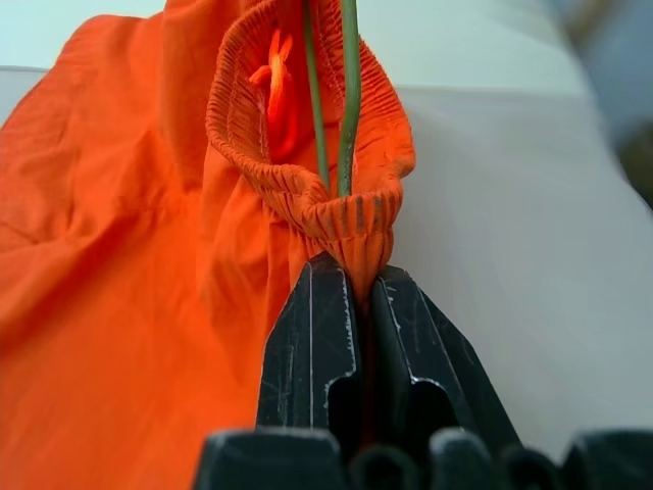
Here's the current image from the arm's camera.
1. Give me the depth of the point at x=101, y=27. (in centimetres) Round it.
35cm.
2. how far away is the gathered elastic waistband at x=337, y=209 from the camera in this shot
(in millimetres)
80mm.
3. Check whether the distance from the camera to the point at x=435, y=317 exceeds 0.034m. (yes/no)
Yes.
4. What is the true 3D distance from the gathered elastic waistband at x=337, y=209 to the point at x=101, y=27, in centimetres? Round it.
38cm.
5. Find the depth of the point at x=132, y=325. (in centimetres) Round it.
22cm.
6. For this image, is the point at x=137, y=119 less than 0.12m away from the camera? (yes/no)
No.
